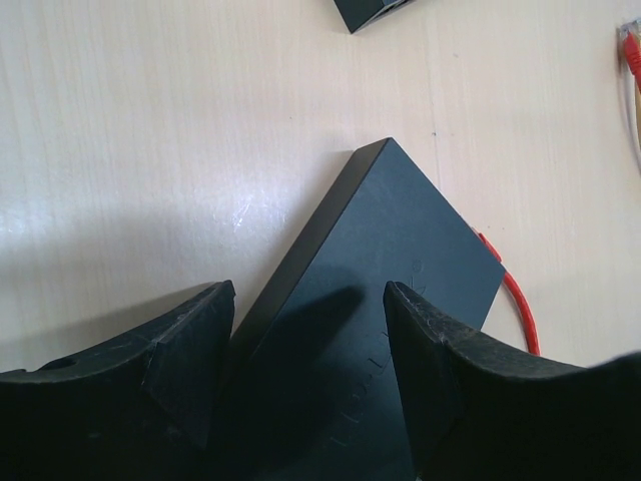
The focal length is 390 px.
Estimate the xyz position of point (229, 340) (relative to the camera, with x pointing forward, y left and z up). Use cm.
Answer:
(15.4, 3.7, -3.7)

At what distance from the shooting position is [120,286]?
13.4cm

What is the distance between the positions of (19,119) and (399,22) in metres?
0.17

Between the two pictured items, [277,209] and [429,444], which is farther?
[277,209]

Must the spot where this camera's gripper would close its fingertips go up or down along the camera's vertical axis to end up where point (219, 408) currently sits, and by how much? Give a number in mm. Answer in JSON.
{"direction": "down", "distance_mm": 37}

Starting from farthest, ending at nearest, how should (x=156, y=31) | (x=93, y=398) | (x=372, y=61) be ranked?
(x=372, y=61) → (x=156, y=31) → (x=93, y=398)

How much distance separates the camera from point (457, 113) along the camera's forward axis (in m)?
0.22

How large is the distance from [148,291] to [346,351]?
7.6 centimetres

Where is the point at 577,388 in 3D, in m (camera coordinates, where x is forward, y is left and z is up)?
(0.043, -0.028, -0.016)

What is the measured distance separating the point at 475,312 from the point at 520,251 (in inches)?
3.41

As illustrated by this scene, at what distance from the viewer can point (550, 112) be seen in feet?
0.90

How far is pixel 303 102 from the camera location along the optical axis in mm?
172

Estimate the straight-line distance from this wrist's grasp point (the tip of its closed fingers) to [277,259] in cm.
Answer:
2.3

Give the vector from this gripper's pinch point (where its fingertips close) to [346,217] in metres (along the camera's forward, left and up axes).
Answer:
(0.004, -0.015, 0.027)

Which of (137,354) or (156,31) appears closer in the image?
(137,354)

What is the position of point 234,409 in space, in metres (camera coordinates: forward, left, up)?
(0.130, 0.030, -0.055)

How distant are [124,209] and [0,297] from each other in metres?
0.04

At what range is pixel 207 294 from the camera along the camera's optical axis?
12.9 centimetres

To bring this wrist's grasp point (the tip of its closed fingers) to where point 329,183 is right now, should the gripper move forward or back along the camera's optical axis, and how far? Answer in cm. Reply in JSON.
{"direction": "forward", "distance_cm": 2.8}

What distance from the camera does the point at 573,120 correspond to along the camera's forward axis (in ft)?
0.95

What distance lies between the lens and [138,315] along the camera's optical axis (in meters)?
0.14

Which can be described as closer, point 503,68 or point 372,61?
point 372,61

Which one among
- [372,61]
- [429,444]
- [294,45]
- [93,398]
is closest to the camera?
[93,398]

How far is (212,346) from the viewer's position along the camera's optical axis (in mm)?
128

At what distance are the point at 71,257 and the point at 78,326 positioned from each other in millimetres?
23

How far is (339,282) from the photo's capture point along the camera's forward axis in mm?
152

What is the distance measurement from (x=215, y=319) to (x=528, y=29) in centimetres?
27.9
